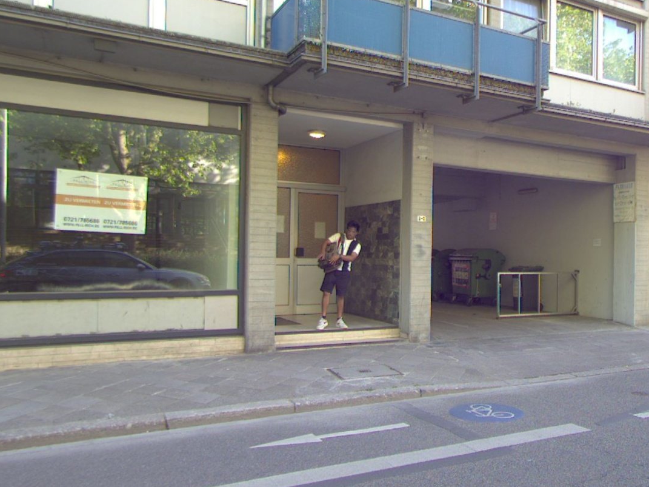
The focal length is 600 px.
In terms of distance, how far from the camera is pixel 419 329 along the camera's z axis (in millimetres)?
9401

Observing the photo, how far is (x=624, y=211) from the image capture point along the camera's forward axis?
452 inches

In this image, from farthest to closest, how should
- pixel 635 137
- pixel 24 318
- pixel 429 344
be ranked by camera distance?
pixel 635 137
pixel 429 344
pixel 24 318

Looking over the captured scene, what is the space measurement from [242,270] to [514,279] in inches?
306

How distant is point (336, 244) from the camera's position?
9.32 metres

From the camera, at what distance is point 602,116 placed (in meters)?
9.67

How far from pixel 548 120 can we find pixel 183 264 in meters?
7.47

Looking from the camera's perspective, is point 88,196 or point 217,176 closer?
point 88,196

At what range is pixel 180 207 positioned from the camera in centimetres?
1274

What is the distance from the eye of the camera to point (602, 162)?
11766 millimetres

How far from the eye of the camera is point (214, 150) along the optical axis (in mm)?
9553

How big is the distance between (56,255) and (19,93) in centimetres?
1407

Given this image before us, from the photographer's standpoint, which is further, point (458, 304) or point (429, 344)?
point (458, 304)

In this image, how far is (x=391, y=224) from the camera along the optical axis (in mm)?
9767

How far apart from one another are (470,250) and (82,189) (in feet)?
31.7

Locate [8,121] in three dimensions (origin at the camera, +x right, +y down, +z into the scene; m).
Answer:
(-4.12, -1.55, 8.59)

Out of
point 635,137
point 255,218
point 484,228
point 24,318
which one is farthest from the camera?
point 484,228

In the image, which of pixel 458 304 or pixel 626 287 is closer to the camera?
pixel 626 287

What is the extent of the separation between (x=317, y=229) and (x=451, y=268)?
549cm

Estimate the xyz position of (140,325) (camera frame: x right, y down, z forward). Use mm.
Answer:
(-2296, 1007, 7986)

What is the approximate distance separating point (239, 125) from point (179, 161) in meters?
3.72

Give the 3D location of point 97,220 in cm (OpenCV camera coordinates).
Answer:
(-274, -27, 778)

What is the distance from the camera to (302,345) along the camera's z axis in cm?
859
